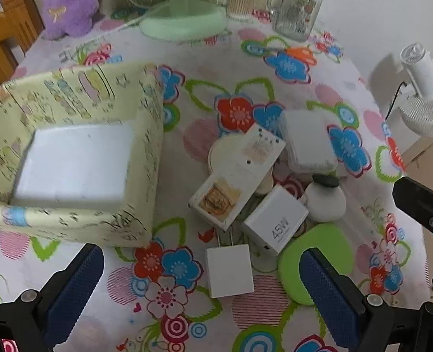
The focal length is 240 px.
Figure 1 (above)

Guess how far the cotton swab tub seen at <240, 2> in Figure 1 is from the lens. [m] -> 0.391 m
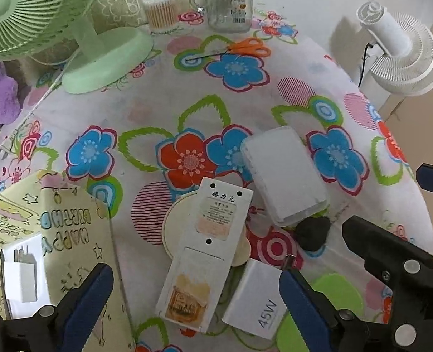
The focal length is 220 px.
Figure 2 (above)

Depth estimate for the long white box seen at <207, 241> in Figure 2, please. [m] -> 0.162 m
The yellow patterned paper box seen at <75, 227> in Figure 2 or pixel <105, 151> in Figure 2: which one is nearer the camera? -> the yellow patterned paper box seen at <75, 227> in Figure 2
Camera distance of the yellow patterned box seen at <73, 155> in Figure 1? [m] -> 0.250 m
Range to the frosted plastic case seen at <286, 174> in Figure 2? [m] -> 0.183 m
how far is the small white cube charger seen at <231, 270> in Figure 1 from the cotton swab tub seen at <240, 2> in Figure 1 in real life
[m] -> 0.478 m
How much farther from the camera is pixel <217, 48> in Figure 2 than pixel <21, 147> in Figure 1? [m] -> 0.077 m
